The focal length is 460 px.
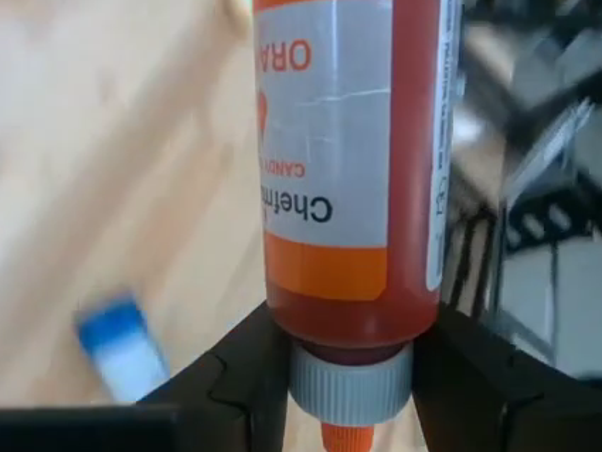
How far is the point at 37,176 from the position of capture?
27.7 centimetres

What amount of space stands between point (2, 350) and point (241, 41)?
0.301m

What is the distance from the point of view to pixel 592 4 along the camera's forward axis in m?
0.497

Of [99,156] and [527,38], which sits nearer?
[99,156]

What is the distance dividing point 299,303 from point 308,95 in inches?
1.39

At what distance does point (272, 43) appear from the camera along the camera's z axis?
2.87 inches

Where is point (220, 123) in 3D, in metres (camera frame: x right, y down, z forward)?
(-0.064, -0.081, 0.367)

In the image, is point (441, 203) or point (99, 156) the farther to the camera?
point (99, 156)

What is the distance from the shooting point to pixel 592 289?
2161 mm

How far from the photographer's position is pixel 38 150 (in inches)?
11.10

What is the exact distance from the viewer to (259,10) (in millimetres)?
74

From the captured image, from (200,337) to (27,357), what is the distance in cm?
9.9

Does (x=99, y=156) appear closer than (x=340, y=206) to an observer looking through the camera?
No

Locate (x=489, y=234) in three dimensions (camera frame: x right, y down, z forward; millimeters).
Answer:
(191, 9, 462)

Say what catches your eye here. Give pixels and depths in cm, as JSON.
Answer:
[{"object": "grey cap collar", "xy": [349, 379], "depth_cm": 8.4}]

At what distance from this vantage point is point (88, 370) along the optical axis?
10.25 inches

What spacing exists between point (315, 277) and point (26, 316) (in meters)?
0.234

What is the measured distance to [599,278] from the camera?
87.68 inches
